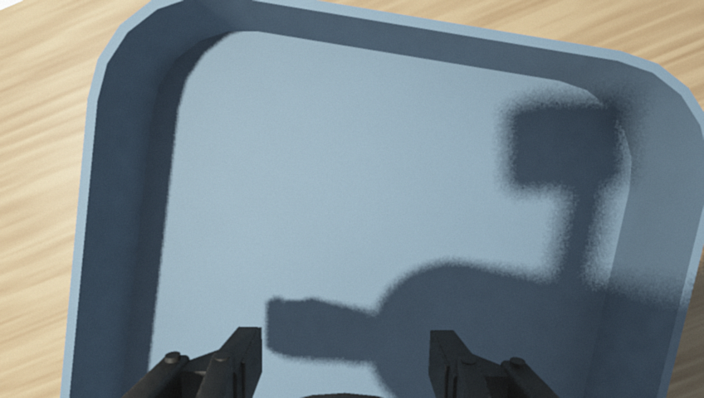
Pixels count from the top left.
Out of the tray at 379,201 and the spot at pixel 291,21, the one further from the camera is the tray at 379,201.
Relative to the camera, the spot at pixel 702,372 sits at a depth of 20.5 cm.
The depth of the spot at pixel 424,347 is 19.9 cm.
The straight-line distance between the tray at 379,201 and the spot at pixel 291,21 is 8.2 cm.
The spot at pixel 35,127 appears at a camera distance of 19.0 cm.
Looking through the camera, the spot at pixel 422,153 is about 19.0 cm away.
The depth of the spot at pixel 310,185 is 19.1 cm.
